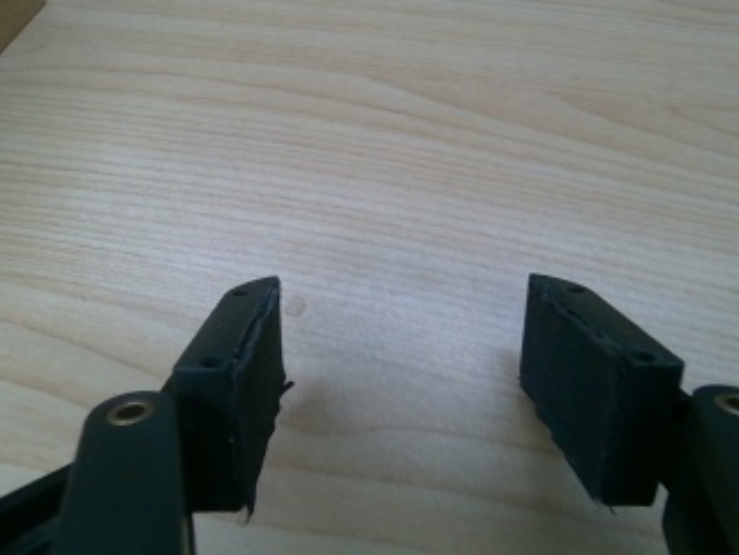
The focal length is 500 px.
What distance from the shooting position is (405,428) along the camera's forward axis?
0.356ft

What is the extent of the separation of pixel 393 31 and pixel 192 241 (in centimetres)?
10.3

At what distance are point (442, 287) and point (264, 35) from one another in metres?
0.120

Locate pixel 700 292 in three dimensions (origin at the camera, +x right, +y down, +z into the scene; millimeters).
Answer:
(78, 4, 118)

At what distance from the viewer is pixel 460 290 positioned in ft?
0.406

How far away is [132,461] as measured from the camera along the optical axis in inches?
2.17

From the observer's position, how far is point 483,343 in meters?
0.117

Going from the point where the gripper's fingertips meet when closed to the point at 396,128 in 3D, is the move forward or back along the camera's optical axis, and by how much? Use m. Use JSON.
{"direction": "forward", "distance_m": 0.040}

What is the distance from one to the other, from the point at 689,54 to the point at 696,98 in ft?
0.065

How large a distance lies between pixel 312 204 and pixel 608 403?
9.5 cm

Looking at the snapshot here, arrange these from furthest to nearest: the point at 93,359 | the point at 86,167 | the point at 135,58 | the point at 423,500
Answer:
1. the point at 135,58
2. the point at 86,167
3. the point at 93,359
4. the point at 423,500

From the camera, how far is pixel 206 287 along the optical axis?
13.0 cm

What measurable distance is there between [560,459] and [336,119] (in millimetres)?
113

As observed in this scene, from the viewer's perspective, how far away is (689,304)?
0.384 ft

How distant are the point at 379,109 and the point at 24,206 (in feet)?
0.371

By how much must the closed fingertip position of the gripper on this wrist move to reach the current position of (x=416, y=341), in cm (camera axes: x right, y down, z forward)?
(0.4, 0.8, 0.6)

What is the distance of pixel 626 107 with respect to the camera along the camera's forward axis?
0.489 ft

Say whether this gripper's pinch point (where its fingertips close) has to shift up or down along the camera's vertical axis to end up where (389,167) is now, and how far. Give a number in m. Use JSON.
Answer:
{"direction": "up", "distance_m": 0.038}

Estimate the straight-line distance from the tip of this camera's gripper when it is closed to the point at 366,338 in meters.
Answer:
0.013

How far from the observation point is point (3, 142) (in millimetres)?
166

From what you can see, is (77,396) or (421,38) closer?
(77,396)

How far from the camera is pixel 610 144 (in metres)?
0.142

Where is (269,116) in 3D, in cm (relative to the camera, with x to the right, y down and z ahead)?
(-3.2, -5.1, 16.0)

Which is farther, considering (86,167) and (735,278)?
(86,167)

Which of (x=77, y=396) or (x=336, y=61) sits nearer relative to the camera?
(x=77, y=396)

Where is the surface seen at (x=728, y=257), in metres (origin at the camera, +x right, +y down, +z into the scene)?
(0.087, -0.005, 0.122)

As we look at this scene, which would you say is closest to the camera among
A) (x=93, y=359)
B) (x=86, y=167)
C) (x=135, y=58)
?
(x=93, y=359)
